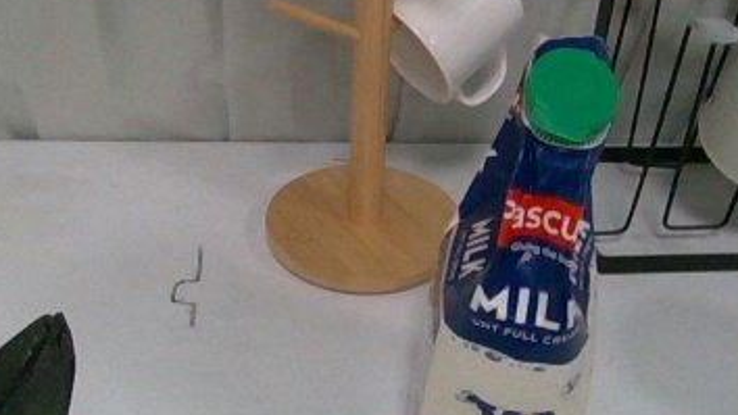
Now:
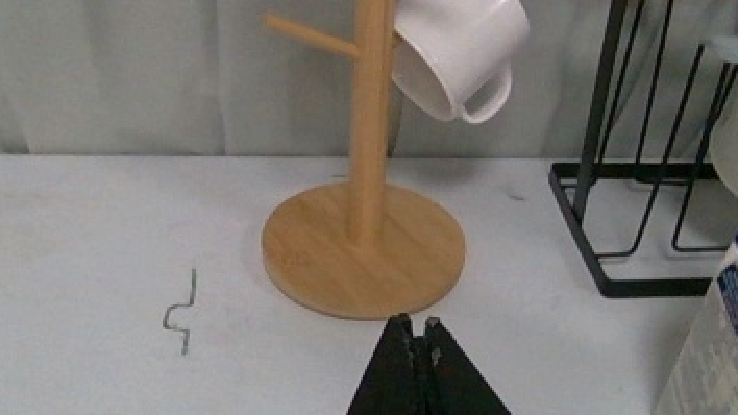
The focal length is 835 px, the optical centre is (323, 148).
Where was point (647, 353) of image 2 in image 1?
[638, 325]
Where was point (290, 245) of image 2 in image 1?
[293, 224]
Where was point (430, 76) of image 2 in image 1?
[428, 58]
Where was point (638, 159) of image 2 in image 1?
[631, 143]
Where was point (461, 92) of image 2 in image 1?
[458, 75]
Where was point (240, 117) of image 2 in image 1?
[244, 103]
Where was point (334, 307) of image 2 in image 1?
[336, 282]
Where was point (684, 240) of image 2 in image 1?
[675, 219]
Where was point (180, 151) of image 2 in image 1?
[186, 136]
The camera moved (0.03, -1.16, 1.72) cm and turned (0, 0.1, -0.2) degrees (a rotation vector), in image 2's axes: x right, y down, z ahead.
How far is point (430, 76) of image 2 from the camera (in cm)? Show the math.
Match in image 1: (428, 58)
Lens distortion: small
Corrected for the turn = (428, 58) rotated by (0, -0.1, 0.2) degrees = (427, 58)
Parallax in y = 58 - 76 = -18 px
Pixels from centre = 58 - 148 = -90 px
Depth = (focal length × move down - pixels from centre × move ahead) / parallax = (835 × (-1.16) - (-90) × 1.72) / (-18) = (-968.6 - (-154.8)) / (-18) = -813.8 / (-18) = 45.2 cm
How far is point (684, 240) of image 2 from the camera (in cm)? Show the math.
Match in image 1: (675, 219)
Lens distortion: small
Corrected for the turn = (675, 219) rotated by (0, -0.1, 0.2) degrees = (673, 220)
Parallax in y = 220 - 240 = -20 px
Pixels from centre = 220 - 148 = 72 px
Depth = (focal length × move down - pixels from centre × move ahead) / parallax = (835 × (-1.16) - 72 × 1.72) / (-20) = (-968.6 - 123.84) / (-20) = -1092.44 / (-20) = 54.6 cm
